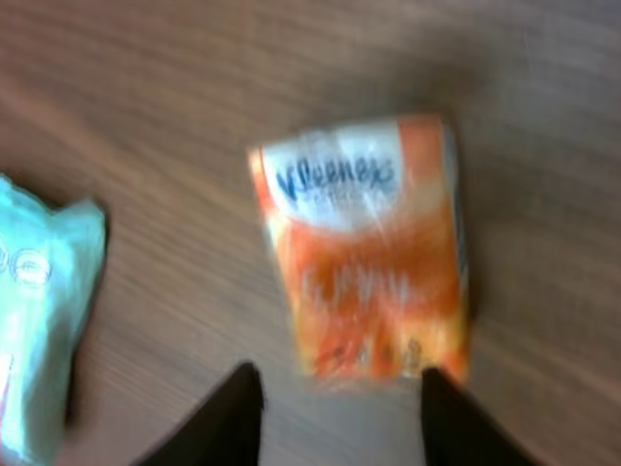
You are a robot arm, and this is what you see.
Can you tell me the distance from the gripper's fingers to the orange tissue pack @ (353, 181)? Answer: Roughly 4.8 cm
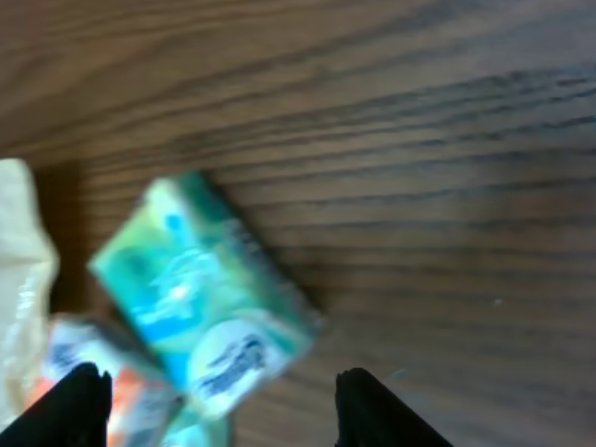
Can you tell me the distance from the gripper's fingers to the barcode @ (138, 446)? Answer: Roughly 9.6 cm
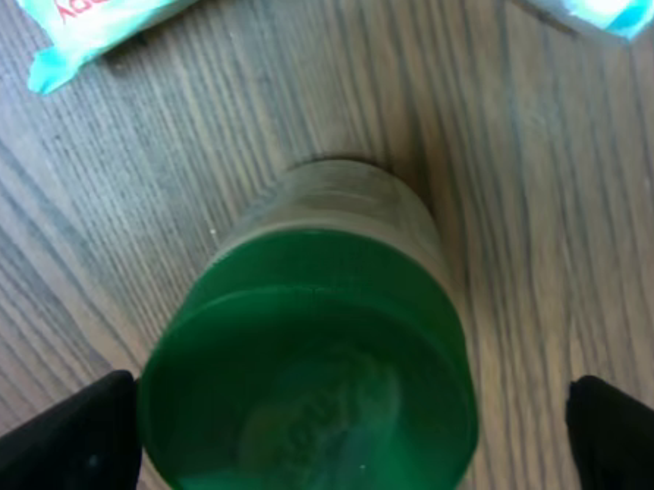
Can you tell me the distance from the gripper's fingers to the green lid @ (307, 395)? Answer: Roughly 1.6 cm
